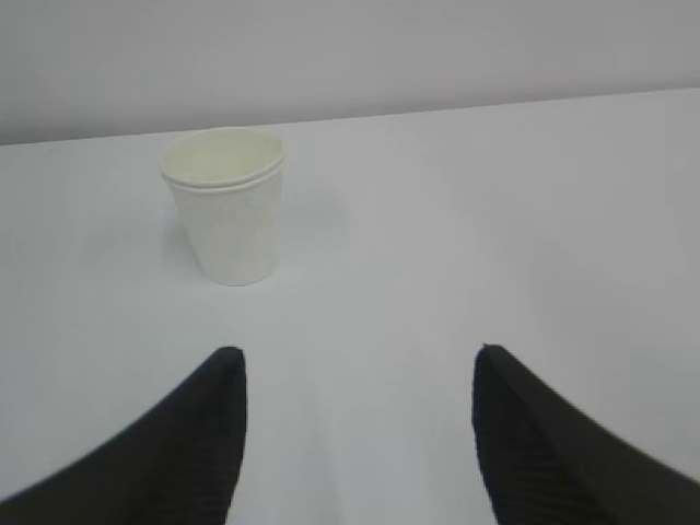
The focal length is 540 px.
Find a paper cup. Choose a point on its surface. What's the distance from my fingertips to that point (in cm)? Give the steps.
Where the fingertips would meet: pixel (362, 403), depth ≈ 12.0 cm
Paper cup: pixel (226, 209), depth ≈ 31.0 cm
Forward = object depth - fingertip depth = 31.0 - 12.0 = 19.0 cm
Right of the fingertips ≈ -7.4 cm
Down from the fingertips ≈ -5.6 cm
Total distance = sqrt(forward^2 + right^2 + down^2) = sqrt(19.0^2 + (-7.4)^2 + (-5.6)^2) = 21.1 cm
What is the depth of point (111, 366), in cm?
29.8
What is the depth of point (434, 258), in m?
0.377
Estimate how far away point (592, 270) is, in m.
0.368
